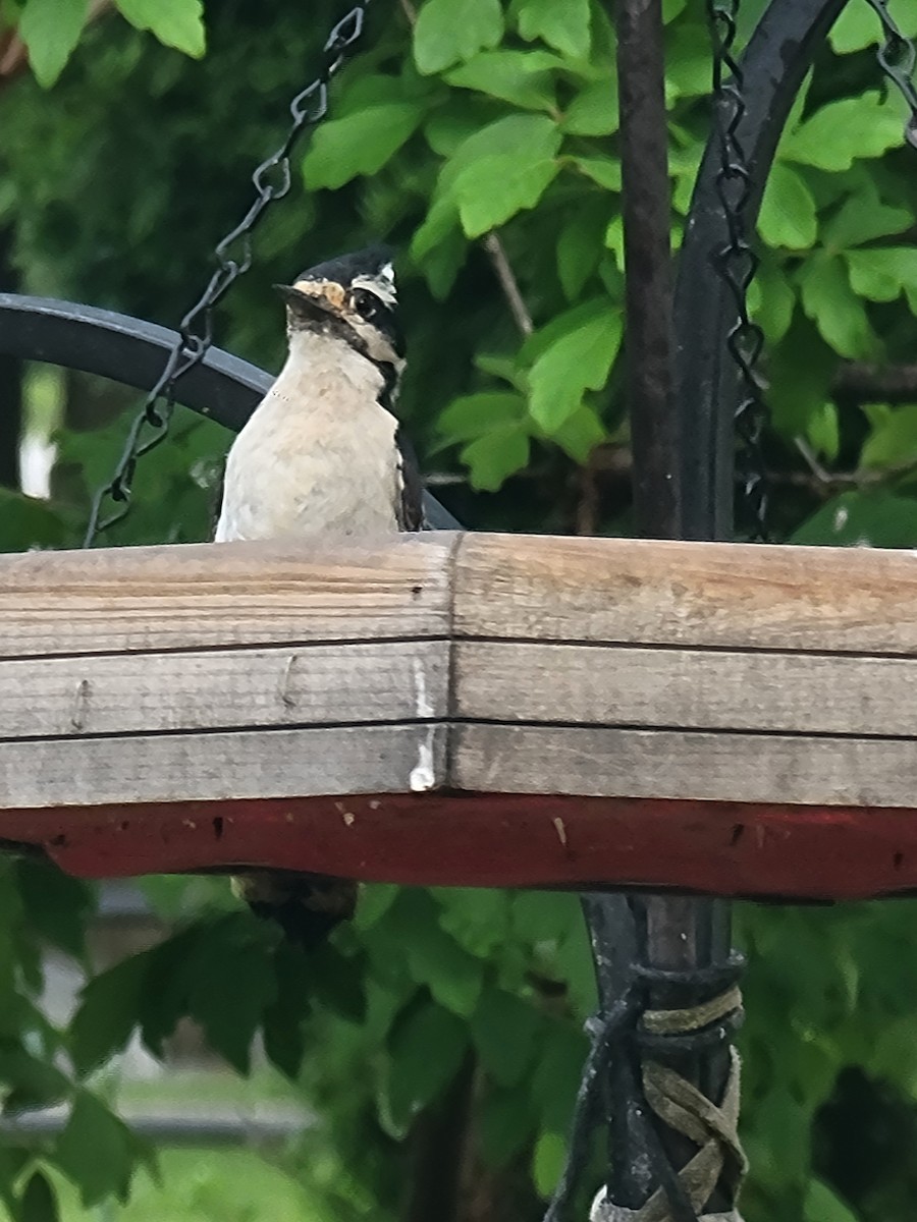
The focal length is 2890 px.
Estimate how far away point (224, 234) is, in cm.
98.5
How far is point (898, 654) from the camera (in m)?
0.490
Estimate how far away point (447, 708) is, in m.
0.478
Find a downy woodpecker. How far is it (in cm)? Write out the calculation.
Position in the image: (326, 477)
Opposite edges: (292, 936), (341, 257)
Size in pixels = sqrt((341 - 292)^2 + (936 - 257)^2) = 681 px
True size: about 15.8 cm
Depth = focal length * true size / size in pixels = 2890 * 15.8 / 681 = 67.1 cm
